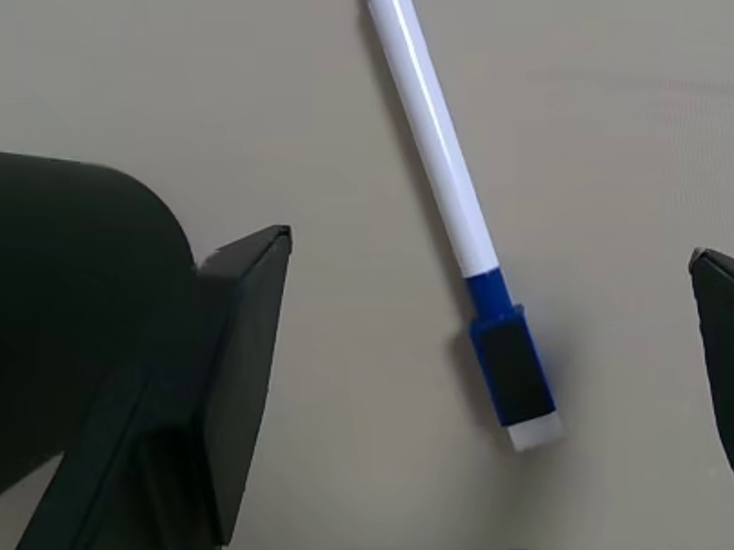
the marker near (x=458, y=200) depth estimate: 6.6 in.
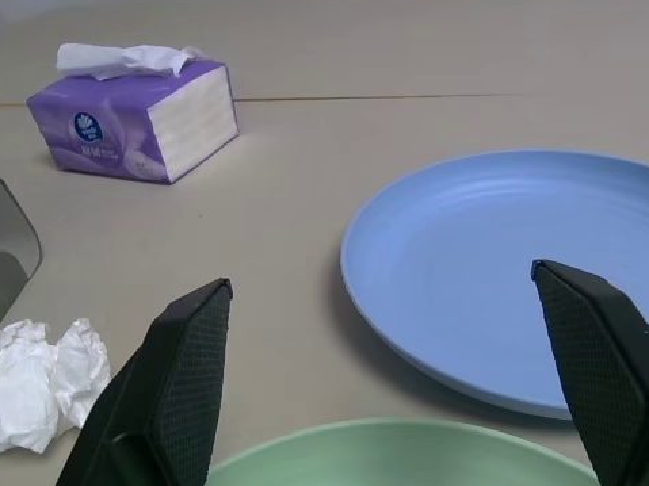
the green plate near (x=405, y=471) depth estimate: 7.1 in.
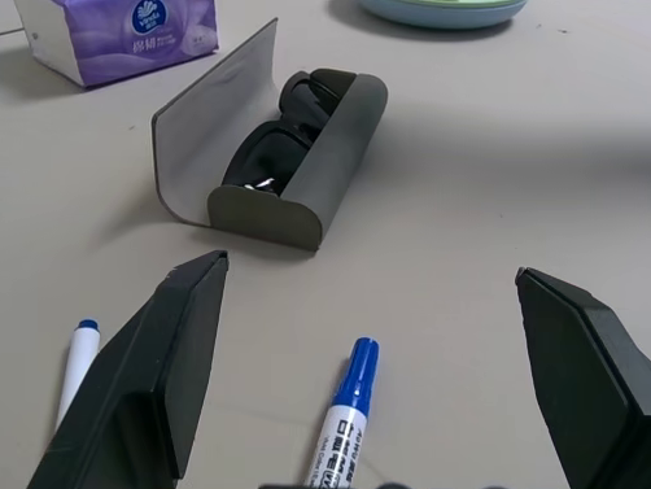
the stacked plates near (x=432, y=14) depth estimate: 19.0 in.
